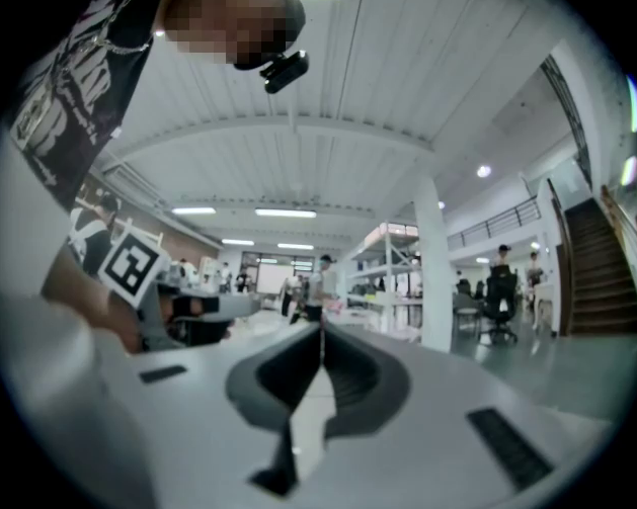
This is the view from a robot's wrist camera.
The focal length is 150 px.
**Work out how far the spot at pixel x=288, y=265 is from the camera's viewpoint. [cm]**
I'd estimate 592.4 cm.

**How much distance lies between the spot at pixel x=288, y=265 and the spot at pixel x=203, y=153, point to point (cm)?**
Somewhere around 467.1 cm.

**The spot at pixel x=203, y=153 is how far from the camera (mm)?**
Somewhere near 1737 mm.

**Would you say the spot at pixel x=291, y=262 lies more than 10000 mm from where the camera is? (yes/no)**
No

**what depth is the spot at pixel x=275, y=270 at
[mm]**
About 5871 mm from the camera.

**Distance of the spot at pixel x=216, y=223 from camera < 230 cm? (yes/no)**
No

